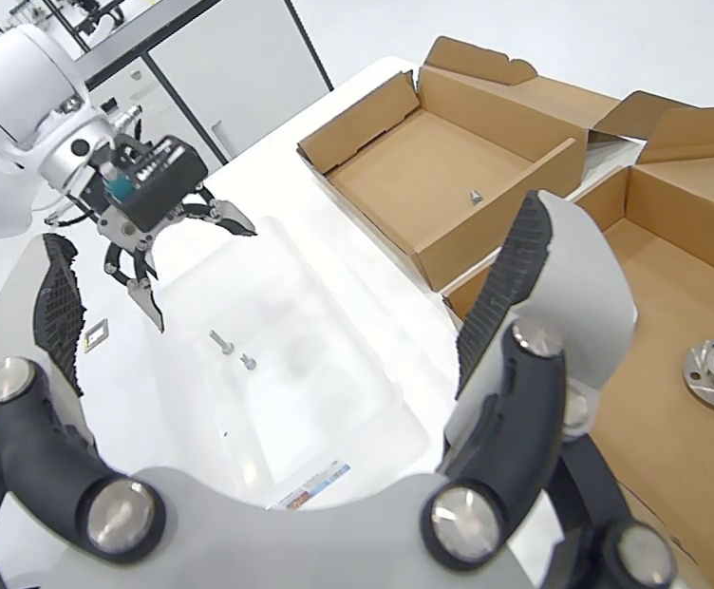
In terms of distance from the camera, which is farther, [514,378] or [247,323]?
[247,323]

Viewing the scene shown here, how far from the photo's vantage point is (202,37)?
3.120 ft

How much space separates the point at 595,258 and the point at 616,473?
0.341m

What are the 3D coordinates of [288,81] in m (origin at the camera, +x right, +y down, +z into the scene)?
(-0.191, -0.563, 1.124)

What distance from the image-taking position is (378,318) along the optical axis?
20.66 inches

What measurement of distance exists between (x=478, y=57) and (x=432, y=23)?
1895 millimetres

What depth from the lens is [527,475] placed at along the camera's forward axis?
7.2 cm

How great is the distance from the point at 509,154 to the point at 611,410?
13.10 inches

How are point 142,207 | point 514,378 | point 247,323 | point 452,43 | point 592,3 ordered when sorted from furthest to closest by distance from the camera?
point 592,3 → point 452,43 → point 247,323 → point 142,207 → point 514,378

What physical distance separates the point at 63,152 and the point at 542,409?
38.8 cm

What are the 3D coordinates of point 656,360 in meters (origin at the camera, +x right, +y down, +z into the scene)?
(0.239, 0.052, 0.400)

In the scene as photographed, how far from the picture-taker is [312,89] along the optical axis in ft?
3.833

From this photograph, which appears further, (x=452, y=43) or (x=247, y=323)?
(x=452, y=43)

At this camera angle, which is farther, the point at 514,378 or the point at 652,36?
the point at 652,36

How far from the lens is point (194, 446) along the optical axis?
0.519m

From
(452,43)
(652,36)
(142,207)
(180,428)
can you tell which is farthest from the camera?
(652,36)

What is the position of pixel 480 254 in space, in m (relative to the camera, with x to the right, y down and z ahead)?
(0.128, -0.044, 0.509)

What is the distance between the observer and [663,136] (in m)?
0.438

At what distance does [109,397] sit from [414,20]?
251.8 centimetres

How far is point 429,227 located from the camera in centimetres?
56.8

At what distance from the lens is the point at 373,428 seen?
1.510 ft

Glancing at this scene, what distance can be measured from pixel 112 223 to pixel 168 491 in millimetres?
358

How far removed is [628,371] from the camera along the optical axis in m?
0.405
